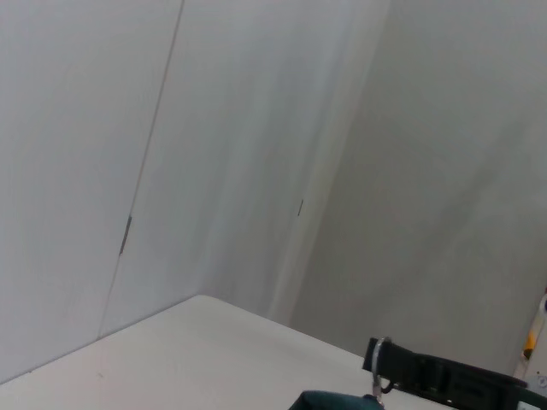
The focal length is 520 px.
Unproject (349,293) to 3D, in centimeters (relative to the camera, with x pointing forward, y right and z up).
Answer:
(160.4, 25.0, -26.6)

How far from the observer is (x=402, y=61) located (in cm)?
156.0

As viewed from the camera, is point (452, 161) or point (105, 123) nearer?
point (105, 123)

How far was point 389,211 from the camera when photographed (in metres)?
1.575

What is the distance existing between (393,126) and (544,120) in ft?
1.341

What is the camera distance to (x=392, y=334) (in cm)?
157.6

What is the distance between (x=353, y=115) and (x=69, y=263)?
47.86 inches

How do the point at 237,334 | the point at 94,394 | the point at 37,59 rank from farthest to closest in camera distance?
the point at 237,334 > the point at 94,394 > the point at 37,59

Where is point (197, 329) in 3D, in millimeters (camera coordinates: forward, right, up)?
(655, -88, -153)

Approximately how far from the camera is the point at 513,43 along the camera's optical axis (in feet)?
4.895

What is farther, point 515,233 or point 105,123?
point 515,233

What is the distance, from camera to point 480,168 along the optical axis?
1516 millimetres

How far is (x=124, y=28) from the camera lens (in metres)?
0.440

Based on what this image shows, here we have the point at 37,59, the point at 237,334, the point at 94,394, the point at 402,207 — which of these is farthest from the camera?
the point at 402,207

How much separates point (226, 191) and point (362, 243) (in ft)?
2.986

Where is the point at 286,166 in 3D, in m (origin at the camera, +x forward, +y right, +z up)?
(1.026, 0.037, 0.082)

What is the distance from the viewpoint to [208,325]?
0.675 meters

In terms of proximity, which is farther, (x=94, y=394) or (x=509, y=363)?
(x=509, y=363)

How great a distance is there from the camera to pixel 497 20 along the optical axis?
1.500 m

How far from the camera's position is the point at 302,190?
1227mm

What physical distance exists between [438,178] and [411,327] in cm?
45.3

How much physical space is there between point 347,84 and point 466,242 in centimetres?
59.4

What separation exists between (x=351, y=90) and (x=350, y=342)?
76.1 cm
